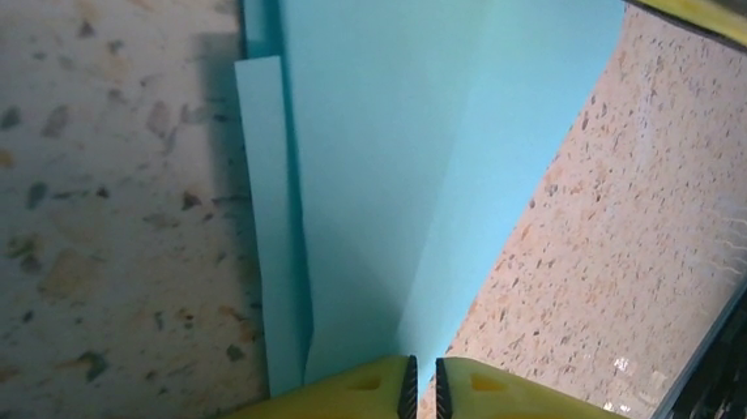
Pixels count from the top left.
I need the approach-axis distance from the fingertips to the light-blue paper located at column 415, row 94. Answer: About 0.010 m, forward only.
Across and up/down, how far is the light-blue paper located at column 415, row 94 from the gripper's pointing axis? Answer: Shift 0.002 m to the left and 0.051 m up.
